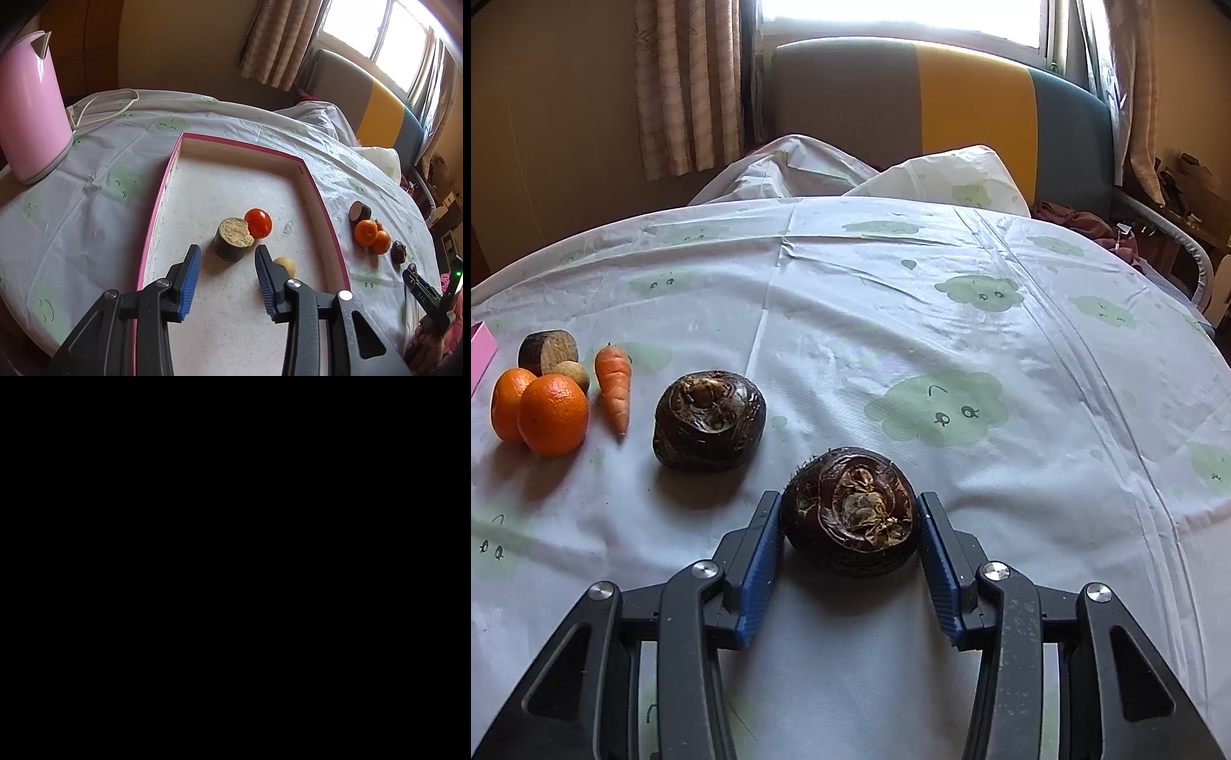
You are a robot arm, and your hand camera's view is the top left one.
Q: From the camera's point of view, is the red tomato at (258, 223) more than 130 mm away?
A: Yes
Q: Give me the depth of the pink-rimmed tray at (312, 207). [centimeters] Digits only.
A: 21.9
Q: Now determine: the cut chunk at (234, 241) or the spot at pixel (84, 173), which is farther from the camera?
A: spot at pixel (84, 173)
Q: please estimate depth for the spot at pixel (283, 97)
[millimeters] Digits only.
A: 961
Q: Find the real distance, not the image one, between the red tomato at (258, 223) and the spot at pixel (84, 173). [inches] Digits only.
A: 9.2
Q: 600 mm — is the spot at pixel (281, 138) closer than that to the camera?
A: Yes
